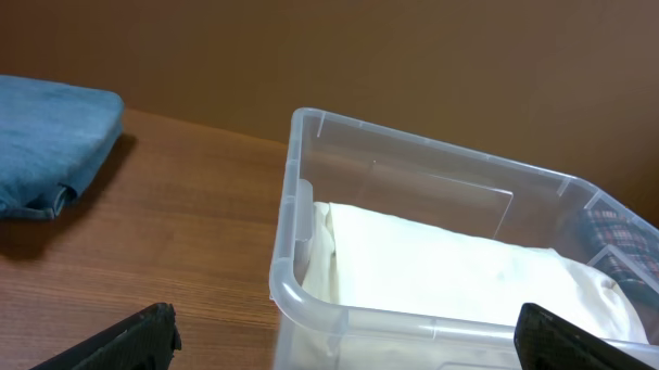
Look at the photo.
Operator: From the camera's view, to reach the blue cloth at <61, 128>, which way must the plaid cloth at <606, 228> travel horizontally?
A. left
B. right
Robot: A. left
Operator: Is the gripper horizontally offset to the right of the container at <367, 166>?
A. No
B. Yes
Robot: A. No
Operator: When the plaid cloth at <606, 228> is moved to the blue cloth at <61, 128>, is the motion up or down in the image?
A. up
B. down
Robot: A. up
